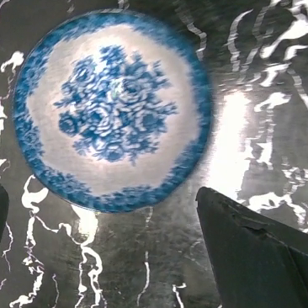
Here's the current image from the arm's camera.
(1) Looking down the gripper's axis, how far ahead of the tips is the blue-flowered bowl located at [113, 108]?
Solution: 3.5 in.
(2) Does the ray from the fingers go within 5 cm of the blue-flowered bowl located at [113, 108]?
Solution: Yes.
